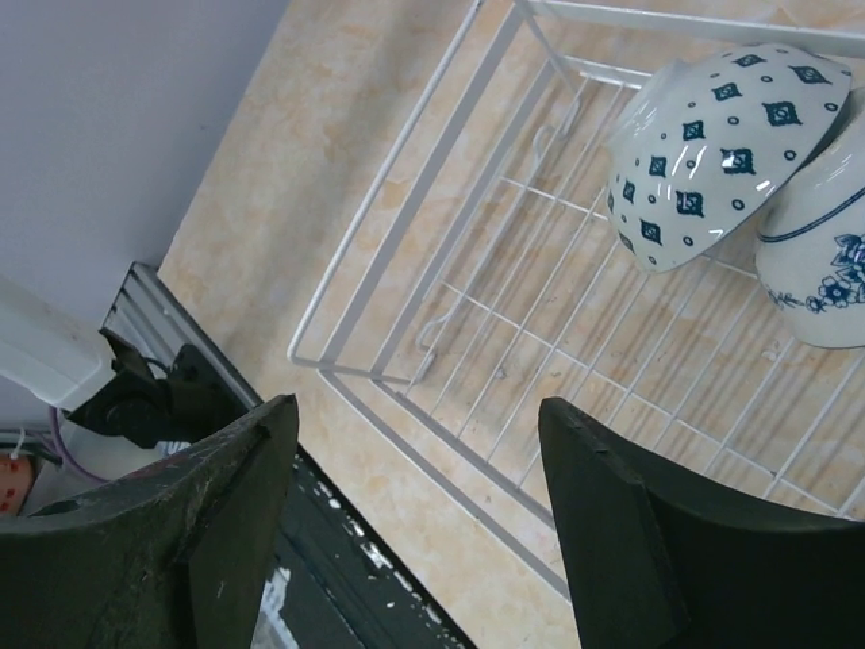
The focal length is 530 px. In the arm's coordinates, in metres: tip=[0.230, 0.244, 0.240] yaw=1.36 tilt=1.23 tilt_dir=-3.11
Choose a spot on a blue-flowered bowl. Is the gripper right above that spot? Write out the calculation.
Blue-flowered bowl: pixel (825, 244)
Spot straight below the gripper: (624, 445)
Gap right in the picture: about 0.108 m
Gap up in the picture: about 0.060 m
Picture right, in the arm's axes = (cos(yaw), sin(yaw)) = (cos(1.36), sin(1.36)) = (0.209, 0.978)
Picture up, in the arm's axes = (-sin(yaw), cos(yaw)) = (-0.978, 0.209)
Move = gap right * picture right + gap up * picture up = 0.108 * (0.209, 0.978) + 0.060 * (-0.978, 0.209) = (-0.036, 0.118) m
Target = tip + move = (0.230, 0.244) + (-0.036, 0.118) = (0.194, 0.362) m
Length of the move = sqrt((-0.036)^2 + 0.118^2) = 0.123 m
Lined up (within 0.02 m)? 0.123 >= 0.02, so no
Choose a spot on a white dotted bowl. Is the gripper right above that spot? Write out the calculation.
White dotted bowl: pixel (710, 149)
Spot straight below the gripper: (624, 445)
Gap right in the picture: about 0.077 m
Gap up in the picture: about 0.103 m
Picture right, in the arm's axes = (cos(yaw), sin(yaw)) = (cos(1.36), sin(1.36)) = (0.209, 0.978)
Picture up, in the arm's axes = (-sin(yaw), cos(yaw)) = (-0.978, 0.209)
Move = gap right * picture right + gap up * picture up = 0.077 * (0.209, 0.978) + 0.103 * (-0.978, 0.209) = (-0.085, 0.097) m
Target = tip + move = (0.230, 0.244) + (-0.085, 0.097) = (0.145, 0.341) m
Length of the move = sqrt((-0.085)^2 + 0.097^2) = 0.129 m
Lined up (within 0.02 m)? 0.129 >= 0.02, so no
